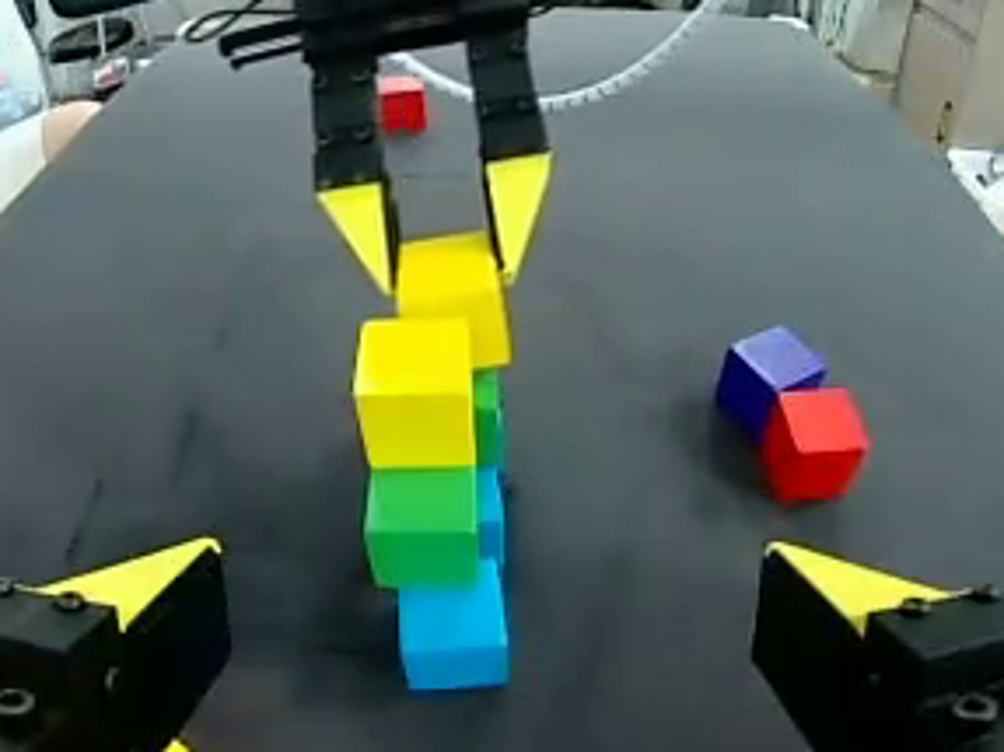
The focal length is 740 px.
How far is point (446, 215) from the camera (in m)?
0.422
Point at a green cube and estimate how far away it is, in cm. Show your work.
Position in the image: (421, 529)
Endpoints: (365, 530), (477, 526)
Apparent span = sqrt((477 - 365)**2 + (530 - 526)**2) = 112 px
True span ~ 3.0 cm
Depth = focal length * true span / apparent span = 740 * 3.0 / 112 = 19.8 cm
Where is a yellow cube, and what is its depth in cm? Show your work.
Position in the image: (411, 365)
Endpoints: (414, 320), (414, 466)
Apparent span = 466 - 320 = 146 px
True span ~ 4.1 cm
Depth = focal length * true span / apparent span = 740 * 4.1 / 146 = 20.8 cm
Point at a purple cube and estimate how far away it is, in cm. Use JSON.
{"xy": [771, 365], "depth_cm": 27.4}
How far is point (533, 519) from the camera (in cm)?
25.7
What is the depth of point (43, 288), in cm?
36.8
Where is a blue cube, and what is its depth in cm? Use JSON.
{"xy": [449, 627], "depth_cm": 19.2}
